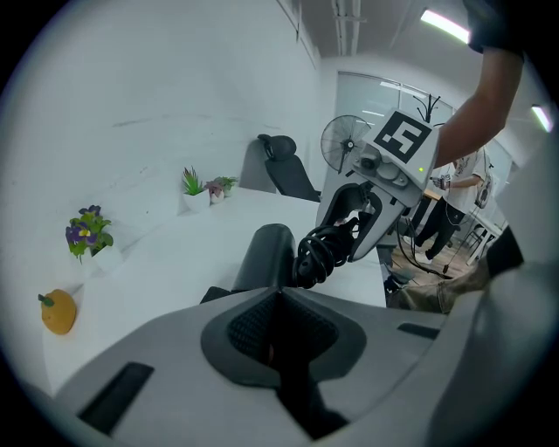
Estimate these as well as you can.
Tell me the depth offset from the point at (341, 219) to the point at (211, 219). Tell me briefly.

Approximately 7.2 inches.

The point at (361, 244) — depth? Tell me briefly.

I'd estimate 5.8 inches.

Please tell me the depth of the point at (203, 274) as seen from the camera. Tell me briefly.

9.0 inches, roughly.

